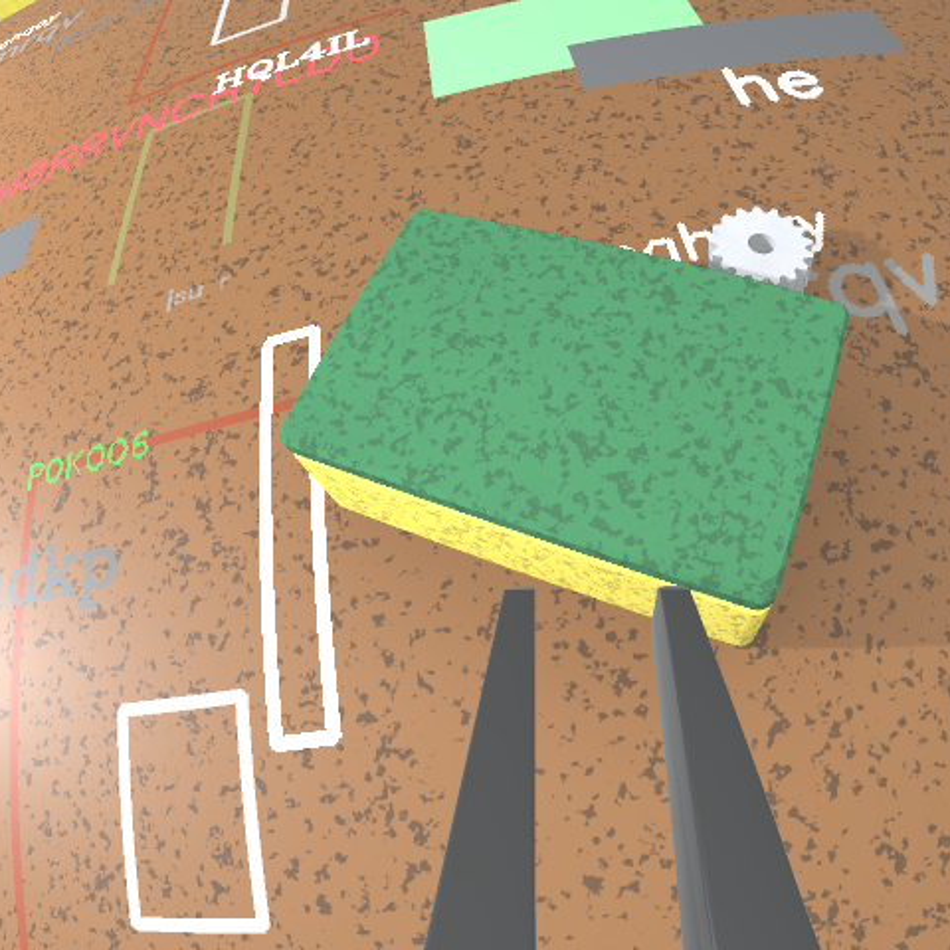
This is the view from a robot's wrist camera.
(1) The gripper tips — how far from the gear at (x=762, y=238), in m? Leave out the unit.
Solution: 0.116
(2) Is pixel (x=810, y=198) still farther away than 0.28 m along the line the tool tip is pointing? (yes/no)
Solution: No
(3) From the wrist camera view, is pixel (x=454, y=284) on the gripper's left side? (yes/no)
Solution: Yes
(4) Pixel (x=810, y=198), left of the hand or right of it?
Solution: right
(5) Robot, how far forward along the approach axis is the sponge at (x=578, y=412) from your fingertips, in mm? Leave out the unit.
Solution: 38
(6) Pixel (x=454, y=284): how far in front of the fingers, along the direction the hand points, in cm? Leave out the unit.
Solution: 7.1
